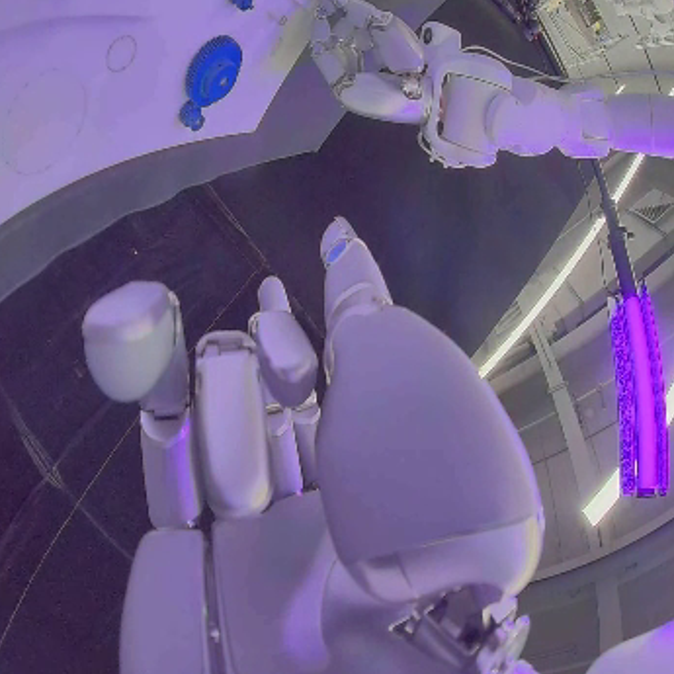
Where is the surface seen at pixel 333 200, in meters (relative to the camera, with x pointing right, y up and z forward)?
(-0.016, 0.392, 0.895)

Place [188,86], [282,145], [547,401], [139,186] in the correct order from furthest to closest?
1. [547,401]
2. [282,145]
3. [139,186]
4. [188,86]

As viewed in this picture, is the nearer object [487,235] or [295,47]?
[295,47]

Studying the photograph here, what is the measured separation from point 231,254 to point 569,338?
9.873 ft

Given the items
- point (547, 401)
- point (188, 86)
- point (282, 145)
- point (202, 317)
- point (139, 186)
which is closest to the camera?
point (188, 86)

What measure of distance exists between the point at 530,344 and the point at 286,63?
3007 mm

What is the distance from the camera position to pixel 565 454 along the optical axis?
1621 millimetres

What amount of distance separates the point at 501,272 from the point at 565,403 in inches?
49.69

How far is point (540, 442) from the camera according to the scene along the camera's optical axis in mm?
1885

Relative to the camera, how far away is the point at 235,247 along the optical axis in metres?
0.915

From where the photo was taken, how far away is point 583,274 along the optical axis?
2.331 m

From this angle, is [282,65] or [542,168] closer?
[282,65]

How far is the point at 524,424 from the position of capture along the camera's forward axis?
6.665 ft

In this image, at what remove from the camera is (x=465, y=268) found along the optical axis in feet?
3.409

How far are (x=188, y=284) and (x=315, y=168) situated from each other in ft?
1.736

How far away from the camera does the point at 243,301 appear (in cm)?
90.4

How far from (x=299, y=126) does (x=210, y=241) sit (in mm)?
498

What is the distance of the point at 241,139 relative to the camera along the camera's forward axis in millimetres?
355

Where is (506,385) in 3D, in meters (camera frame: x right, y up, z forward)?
(1.810, -0.428, 2.441)

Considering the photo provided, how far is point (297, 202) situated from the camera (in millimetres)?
887

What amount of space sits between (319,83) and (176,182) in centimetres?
30.7

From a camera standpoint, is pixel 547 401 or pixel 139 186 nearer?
pixel 139 186

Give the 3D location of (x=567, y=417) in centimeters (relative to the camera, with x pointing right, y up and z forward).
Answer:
(168.0, -48.3, 144.3)
